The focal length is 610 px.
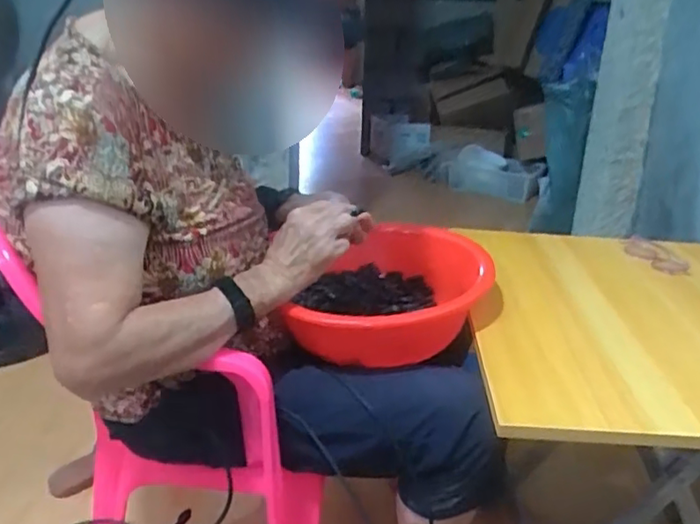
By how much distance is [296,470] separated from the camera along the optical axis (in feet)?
2.533

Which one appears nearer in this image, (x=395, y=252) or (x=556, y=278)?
(x=395, y=252)

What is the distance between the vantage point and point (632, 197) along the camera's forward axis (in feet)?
5.623

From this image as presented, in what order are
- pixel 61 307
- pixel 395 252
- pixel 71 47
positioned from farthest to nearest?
pixel 395 252 > pixel 71 47 > pixel 61 307

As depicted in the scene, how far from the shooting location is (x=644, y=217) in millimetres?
1684

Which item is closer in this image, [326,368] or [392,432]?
[392,432]

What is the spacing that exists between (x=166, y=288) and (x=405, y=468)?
35.4cm

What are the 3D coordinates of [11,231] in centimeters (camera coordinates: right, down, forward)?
(-37.4, -3.4, 70.1)

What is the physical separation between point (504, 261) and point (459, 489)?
51.6cm

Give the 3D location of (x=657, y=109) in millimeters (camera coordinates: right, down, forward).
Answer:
(830, -413, 1607)

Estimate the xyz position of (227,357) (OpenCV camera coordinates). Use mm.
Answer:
(-136, 107, 692)

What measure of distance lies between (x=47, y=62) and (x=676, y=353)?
1067mm

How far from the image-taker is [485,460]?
0.719 m

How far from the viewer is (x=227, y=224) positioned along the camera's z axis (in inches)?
31.01

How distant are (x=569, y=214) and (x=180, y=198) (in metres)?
1.515

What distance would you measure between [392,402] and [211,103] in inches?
19.56

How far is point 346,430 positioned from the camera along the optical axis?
28.56 inches

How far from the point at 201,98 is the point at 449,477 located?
0.609 meters

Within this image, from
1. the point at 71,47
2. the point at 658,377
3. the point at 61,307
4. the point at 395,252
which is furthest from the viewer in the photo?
the point at 658,377

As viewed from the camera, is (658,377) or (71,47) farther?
(658,377)

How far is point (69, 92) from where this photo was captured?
65.2 cm

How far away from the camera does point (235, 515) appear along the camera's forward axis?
42.95 inches

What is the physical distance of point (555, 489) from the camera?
44.93 inches
